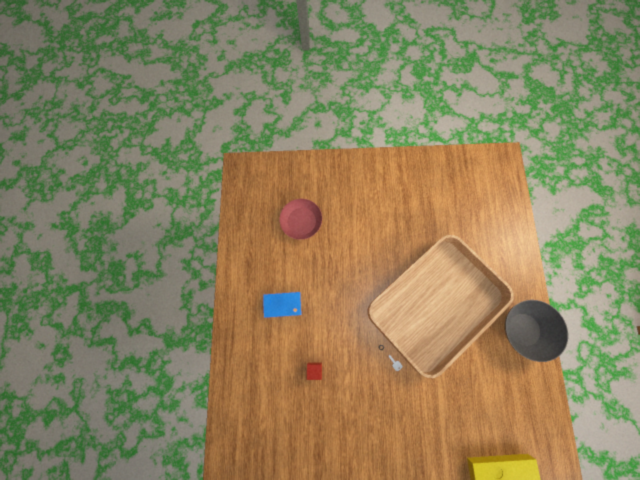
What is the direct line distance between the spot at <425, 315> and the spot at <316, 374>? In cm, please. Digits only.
31.9
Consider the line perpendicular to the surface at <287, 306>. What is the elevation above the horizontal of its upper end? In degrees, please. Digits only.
90
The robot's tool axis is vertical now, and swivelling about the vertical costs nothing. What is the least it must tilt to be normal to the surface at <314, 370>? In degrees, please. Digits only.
1
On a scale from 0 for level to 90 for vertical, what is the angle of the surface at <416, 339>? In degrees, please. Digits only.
0
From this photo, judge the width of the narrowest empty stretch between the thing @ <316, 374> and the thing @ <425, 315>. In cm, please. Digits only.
16.6
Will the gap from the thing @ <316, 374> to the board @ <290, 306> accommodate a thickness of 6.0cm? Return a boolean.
True
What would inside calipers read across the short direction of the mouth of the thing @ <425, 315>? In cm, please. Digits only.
21.7
